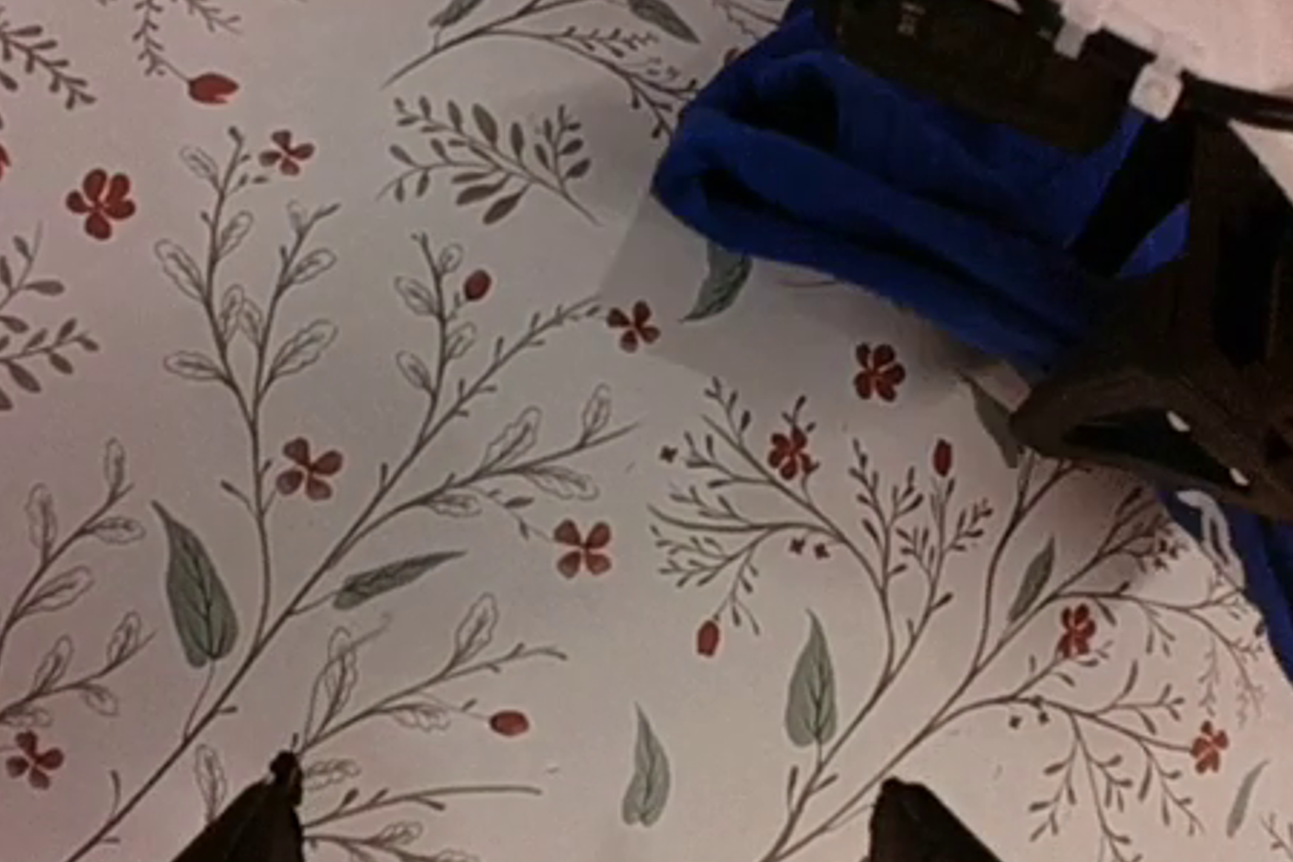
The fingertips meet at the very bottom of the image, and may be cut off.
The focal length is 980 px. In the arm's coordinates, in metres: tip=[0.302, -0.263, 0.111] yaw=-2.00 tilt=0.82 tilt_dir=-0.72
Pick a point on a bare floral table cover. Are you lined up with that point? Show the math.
Bare floral table cover: at (205, 369)
Going straight down, the gripper lands at: (438, 748)
Offset right in the picture ≈ -0.054 m
Offset up in the picture ≈ 0.077 m
Picture right, in the arm's axes = (cos(yaw), sin(yaw)) = (cos(-2.00), sin(-2.00)) = (-0.416, -0.909)
Picture up, in the arm's axes = (-sin(yaw), cos(yaw)) = (0.909, -0.416)
Move = offset right · picture right + offset up · picture up = -0.054 · (-0.416, -0.909) + 0.077 · (0.909, -0.416) = (0.092, 0.017) m
Target = tip + move = (0.302, -0.263) + (0.092, 0.017) = (0.394, -0.246) m
Length of the move = √(0.092² + 0.017²) = 0.094 m
Lined up (within 0.02 m)? 0.094 ≥ 0.02, so no
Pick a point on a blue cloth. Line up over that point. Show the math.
Blue cloth: at (805, 159)
Going straight down, the gripper lands at: (438, 748)
Offset right in the picture ≈ 0.069 m
Offset up in the picture ≈ 0.124 m
Picture right, in the arm's axes = (cos(yaw), sin(yaw)) = (cos(-2.00), sin(-2.00)) = (-0.416, -0.909)
Picture up, in the arm's axes = (-sin(yaw), cos(yaw)) = (0.909, -0.416)
Move = offset right · picture right + offset up · picture up = 0.069 · (-0.416, -0.909) + 0.124 · (0.909, -0.416) = (0.084, -0.114) m
Target = tip + move = (0.302, -0.263) + (0.084, -0.114) = (0.386, -0.377) m
Length of the move = √(0.084² + (-0.114)²) = 0.142 m
Lined up before the move (within 0.02 m)? 0.142 ≥ 0.02, so no
